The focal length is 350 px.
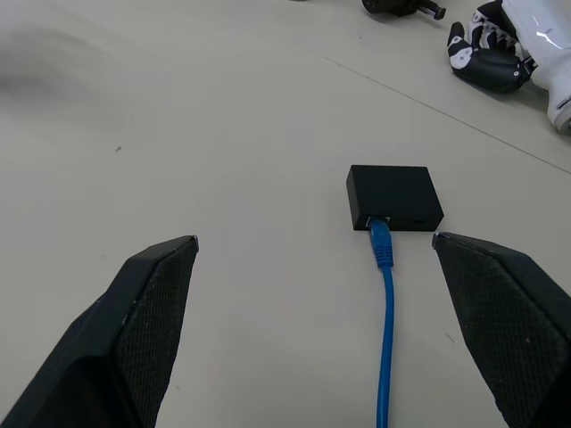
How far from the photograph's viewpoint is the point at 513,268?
72mm

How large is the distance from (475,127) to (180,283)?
305 mm

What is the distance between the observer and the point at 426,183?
0.779 ft

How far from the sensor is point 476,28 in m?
0.358

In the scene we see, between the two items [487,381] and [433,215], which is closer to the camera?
[487,381]

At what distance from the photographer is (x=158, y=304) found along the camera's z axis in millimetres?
72

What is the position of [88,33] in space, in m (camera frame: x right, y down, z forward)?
(-0.204, -0.191, 0.369)

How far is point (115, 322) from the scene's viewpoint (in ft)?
0.197

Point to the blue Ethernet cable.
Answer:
(389, 305)

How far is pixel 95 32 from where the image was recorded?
0.371 meters

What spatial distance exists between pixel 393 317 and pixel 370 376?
3.3 cm

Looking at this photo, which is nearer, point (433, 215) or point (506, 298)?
point (506, 298)

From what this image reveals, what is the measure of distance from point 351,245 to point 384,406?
9.6cm

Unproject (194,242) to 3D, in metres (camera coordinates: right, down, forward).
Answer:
(-0.025, 0.008, 0.100)

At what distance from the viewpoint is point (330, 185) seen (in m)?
0.252

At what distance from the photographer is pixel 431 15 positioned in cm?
43.5

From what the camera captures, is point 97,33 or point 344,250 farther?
point 97,33

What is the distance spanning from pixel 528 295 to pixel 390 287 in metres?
0.132
